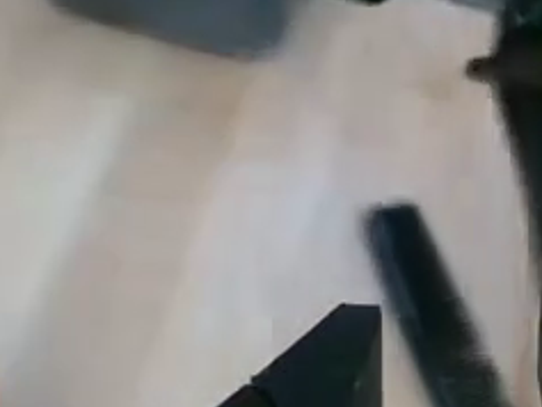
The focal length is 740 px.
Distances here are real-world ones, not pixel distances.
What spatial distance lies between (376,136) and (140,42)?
0.123m

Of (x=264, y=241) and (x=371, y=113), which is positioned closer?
(x=264, y=241)

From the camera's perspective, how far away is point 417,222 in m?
0.310

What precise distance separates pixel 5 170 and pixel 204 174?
0.271ft

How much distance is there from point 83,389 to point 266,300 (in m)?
0.074

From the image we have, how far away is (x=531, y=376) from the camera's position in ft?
0.917

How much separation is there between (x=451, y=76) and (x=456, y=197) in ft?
0.229

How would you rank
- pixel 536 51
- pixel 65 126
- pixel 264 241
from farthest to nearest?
pixel 65 126
pixel 264 241
pixel 536 51

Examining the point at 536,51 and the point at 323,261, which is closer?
the point at 536,51

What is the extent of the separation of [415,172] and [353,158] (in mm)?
28

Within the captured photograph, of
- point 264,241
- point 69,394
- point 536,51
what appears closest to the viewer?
point 536,51

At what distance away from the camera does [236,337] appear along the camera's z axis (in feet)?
0.959

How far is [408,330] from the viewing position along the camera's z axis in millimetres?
289

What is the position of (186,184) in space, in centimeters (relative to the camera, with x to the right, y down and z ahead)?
(-3.5, -0.9, 32.8)

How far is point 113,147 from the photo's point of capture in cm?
33.8

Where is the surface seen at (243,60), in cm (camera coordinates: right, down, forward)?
(-1.2, -6.9, 36.2)

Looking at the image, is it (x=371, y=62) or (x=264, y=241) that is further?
(x=371, y=62)

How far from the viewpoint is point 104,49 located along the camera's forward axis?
0.366m

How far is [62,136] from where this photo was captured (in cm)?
34.1

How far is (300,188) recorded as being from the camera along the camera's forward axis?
325 mm

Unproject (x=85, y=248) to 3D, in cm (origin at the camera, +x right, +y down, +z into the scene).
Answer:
(-7.3, 1.8, 31.3)

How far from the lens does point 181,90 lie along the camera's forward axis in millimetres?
353

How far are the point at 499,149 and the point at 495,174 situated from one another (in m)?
0.014
